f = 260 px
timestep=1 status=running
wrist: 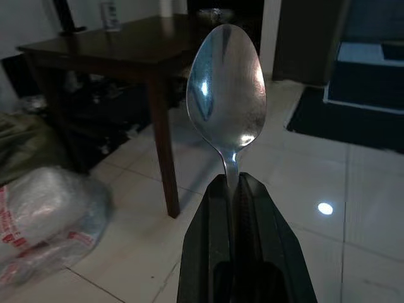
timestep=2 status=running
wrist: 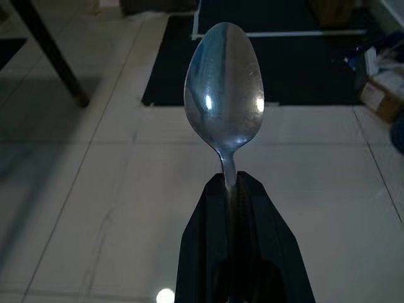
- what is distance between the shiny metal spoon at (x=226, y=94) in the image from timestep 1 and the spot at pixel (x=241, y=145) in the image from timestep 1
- 2.4 cm
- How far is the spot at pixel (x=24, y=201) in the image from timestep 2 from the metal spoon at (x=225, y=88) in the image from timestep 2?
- 104.9 cm
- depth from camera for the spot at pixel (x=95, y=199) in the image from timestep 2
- 90.2 cm
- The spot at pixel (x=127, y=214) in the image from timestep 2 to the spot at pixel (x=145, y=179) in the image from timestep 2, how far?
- 13.9 cm
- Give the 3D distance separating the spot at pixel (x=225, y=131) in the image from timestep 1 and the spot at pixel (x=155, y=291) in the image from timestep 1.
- 93.1 cm
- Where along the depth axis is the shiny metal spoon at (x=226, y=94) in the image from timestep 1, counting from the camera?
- 11.8 cm
